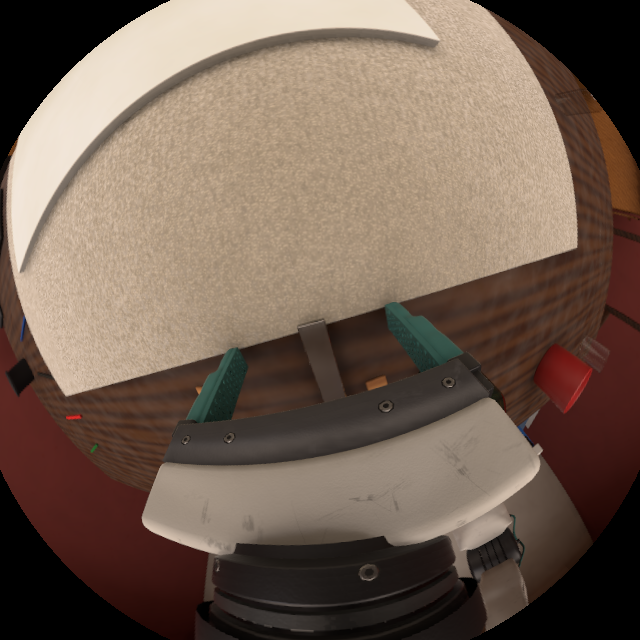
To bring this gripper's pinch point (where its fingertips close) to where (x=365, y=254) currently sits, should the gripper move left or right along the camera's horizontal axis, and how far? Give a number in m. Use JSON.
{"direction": "right", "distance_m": 0.035}

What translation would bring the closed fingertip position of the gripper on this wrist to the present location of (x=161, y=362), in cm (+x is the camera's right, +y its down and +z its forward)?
(-14.0, 2.6, 0.3)

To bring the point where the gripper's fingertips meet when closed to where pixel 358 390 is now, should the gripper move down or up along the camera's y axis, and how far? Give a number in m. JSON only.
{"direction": "down", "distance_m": 0.054}

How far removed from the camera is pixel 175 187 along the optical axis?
0.102 m

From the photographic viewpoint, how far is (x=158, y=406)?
0.192 metres

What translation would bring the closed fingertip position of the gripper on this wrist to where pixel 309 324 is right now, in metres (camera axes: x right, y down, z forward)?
(-0.002, -0.010, -0.007)

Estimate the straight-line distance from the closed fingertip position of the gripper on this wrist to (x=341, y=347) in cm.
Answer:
3.2

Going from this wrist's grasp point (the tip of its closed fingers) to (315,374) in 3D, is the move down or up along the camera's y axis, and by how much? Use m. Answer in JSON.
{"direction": "down", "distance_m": 0.030}

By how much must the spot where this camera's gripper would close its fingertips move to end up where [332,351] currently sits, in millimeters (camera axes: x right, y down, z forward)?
(15, 10, 4)

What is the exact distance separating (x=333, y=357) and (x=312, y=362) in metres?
0.016

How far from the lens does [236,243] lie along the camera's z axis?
0.124 m

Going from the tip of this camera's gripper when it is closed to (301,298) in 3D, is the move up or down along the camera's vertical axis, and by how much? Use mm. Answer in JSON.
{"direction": "up", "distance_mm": 27}

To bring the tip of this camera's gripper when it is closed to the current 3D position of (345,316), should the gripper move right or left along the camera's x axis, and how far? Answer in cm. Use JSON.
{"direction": "right", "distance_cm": 2.3}

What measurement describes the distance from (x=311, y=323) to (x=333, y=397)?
73mm

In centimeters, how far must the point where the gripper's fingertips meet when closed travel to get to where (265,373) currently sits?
6.0

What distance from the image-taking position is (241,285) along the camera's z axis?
0.135 metres

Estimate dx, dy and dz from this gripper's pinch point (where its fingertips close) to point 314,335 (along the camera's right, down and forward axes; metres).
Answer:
(0.002, -0.002, -0.003)

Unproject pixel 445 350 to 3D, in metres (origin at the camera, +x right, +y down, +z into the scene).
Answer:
(0.056, 0.014, 0.083)

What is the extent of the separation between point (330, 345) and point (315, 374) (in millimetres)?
29

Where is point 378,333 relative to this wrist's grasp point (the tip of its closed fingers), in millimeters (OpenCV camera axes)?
(53, -2, 17)
